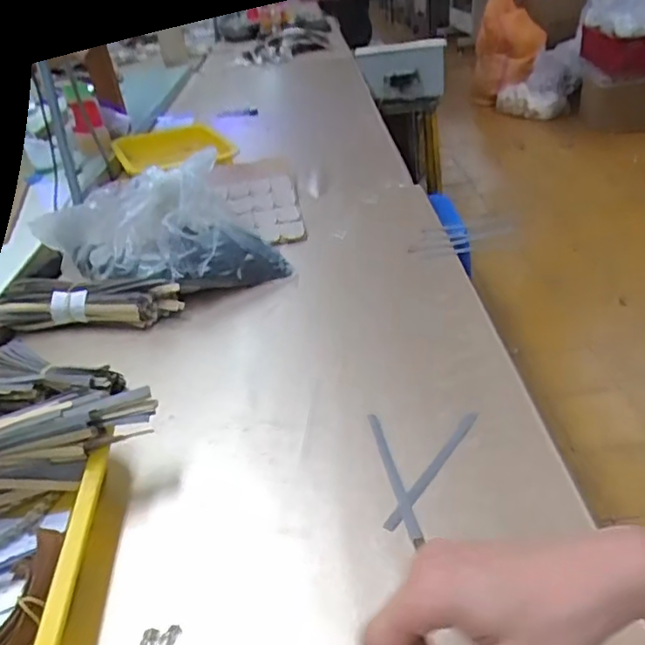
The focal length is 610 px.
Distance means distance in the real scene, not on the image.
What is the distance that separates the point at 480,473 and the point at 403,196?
56.9 cm

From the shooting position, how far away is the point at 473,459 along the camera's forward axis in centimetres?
46.2

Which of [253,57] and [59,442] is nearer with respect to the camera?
[59,442]

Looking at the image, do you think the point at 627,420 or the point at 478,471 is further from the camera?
the point at 627,420

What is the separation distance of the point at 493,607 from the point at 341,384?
31.3 centimetres

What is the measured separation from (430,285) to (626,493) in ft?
3.210

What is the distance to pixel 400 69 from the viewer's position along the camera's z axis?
2.229 meters

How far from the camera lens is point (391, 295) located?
2.181ft

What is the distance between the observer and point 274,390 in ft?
1.850

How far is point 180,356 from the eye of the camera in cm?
62.8

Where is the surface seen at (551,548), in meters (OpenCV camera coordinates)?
(0.100, 0.099, 0.267)

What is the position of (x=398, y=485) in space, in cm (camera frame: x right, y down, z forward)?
(5.6, 12.0, 44.9)

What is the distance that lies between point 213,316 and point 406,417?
270mm

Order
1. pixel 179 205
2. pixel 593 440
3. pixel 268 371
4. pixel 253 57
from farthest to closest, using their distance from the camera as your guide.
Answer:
1. pixel 253 57
2. pixel 593 440
3. pixel 179 205
4. pixel 268 371

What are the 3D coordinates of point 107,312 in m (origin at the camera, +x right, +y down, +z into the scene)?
(-0.237, -0.011, 0.672)

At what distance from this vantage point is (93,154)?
110.2 centimetres

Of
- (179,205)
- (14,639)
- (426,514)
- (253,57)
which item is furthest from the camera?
(253,57)

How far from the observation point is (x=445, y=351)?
58.4cm

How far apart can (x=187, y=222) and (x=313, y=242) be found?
163 millimetres

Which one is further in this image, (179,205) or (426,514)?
(179,205)

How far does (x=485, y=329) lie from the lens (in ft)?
1.963

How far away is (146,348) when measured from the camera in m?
0.644

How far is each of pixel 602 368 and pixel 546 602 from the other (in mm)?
1500
